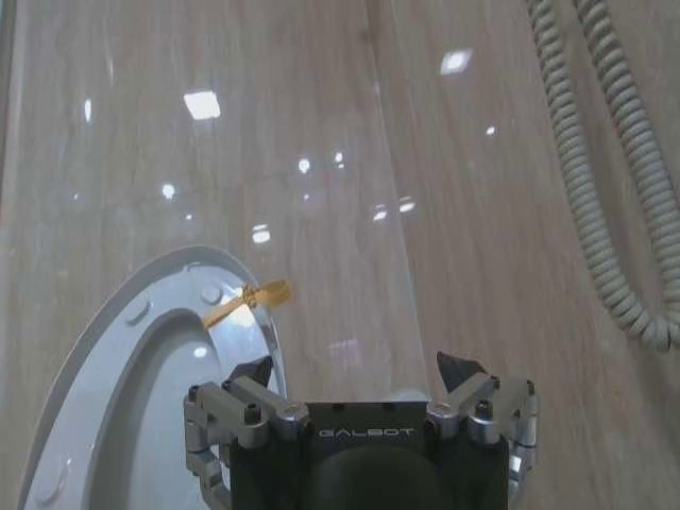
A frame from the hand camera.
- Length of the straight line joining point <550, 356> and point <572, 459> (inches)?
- 3.0 inches
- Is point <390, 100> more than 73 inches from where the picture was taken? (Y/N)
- N
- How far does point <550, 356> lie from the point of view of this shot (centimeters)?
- 35.5 centimeters
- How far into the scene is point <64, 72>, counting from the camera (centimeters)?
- 94.0 centimeters
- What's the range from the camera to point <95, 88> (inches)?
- 36.7 inches
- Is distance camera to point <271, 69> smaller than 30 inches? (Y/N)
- N
